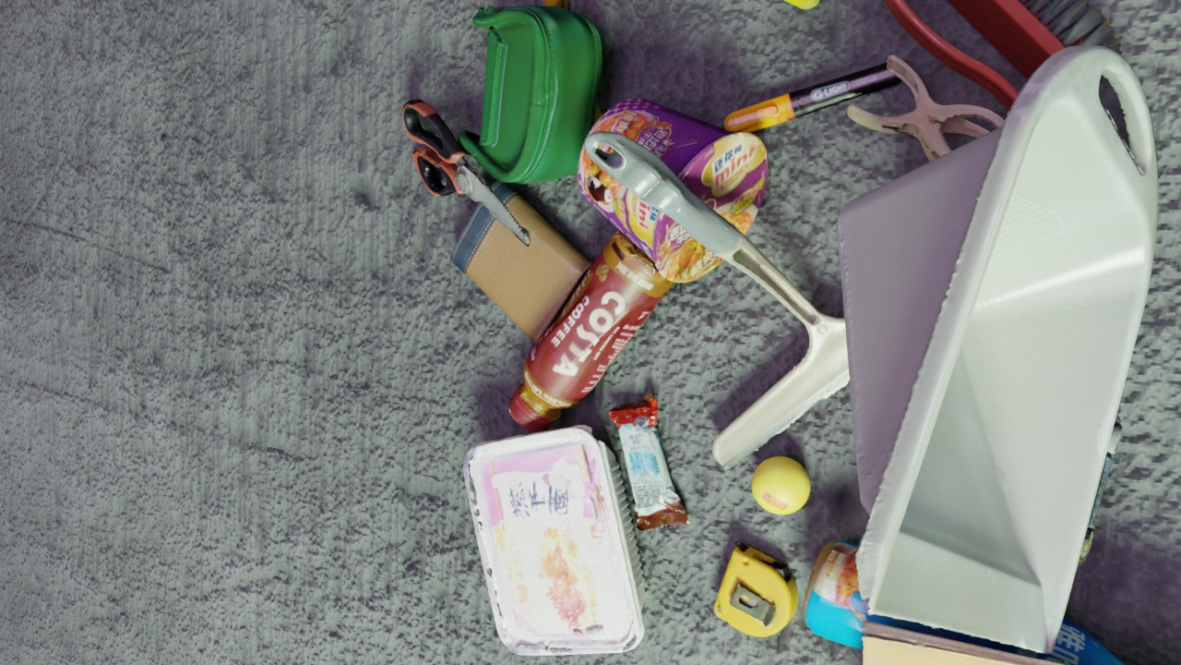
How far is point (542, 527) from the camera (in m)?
0.651
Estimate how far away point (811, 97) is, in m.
0.569
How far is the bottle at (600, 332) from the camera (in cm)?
65.7
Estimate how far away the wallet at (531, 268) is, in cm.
70.1
